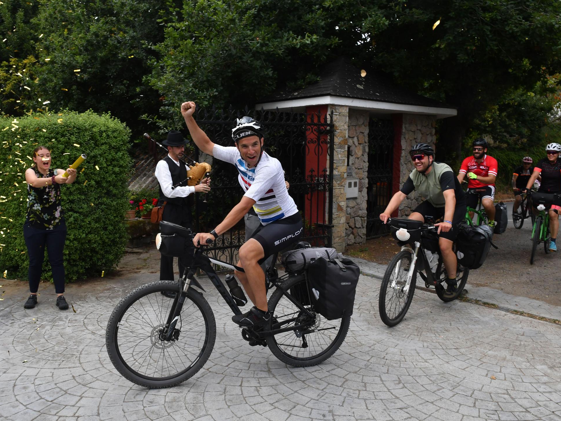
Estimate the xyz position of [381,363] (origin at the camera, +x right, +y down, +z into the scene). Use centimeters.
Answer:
(91, 138, 436)

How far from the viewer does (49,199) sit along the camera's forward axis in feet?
18.5

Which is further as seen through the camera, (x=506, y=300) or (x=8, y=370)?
(x=506, y=300)

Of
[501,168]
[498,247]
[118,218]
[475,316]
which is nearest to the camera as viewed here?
[475,316]

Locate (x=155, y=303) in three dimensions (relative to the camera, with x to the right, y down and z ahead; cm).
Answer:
(-94, 70, 364)

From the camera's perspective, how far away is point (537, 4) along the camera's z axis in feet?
29.4

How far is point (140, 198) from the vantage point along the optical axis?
10484 millimetres

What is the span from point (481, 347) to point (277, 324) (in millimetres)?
2149

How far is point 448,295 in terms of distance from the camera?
5997 millimetres

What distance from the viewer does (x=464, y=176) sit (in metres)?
8.41

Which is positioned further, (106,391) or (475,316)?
(475,316)

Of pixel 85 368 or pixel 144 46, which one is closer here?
pixel 85 368

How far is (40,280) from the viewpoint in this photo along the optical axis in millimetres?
6448

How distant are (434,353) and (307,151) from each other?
5.06m

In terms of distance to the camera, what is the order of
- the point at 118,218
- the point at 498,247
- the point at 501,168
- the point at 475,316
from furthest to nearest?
the point at 501,168
the point at 498,247
the point at 118,218
the point at 475,316

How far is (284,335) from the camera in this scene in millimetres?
4258

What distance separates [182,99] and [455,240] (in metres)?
5.44

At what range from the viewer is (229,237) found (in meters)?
8.98

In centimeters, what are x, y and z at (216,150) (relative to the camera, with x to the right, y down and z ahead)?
(-57, -53, 430)

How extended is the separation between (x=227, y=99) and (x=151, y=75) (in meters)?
2.33

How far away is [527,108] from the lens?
1914 centimetres

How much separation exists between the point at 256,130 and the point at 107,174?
3653 mm

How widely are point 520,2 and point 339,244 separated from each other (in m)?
5.66
